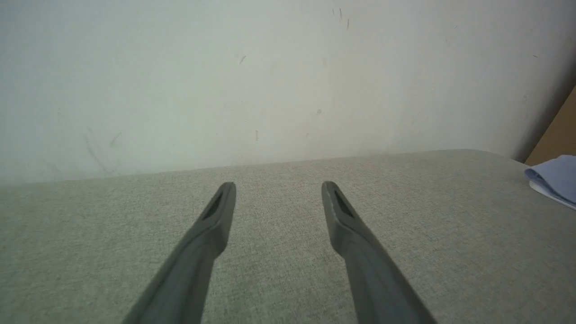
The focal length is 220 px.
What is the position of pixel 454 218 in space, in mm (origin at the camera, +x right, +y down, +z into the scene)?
(167, 61, 213)

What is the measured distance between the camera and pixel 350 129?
49.9cm

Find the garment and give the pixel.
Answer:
(555, 178)

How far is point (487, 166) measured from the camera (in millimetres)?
330

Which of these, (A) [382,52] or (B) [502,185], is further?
(A) [382,52]

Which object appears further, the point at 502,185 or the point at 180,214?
the point at 502,185

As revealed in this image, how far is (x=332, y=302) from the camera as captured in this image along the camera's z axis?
13.2 cm

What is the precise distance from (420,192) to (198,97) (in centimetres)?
34.5

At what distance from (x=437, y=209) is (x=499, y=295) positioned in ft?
0.32

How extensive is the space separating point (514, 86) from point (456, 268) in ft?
2.70

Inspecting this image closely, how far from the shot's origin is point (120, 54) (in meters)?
0.30

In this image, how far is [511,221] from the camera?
211mm

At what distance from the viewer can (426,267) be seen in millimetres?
159

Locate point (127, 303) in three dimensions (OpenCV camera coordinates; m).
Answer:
(-0.092, 0.085, 0.125)

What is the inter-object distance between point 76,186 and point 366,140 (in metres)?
0.52

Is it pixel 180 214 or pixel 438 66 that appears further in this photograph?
pixel 438 66

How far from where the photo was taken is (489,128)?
2.315 feet

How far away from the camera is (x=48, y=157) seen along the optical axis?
325mm
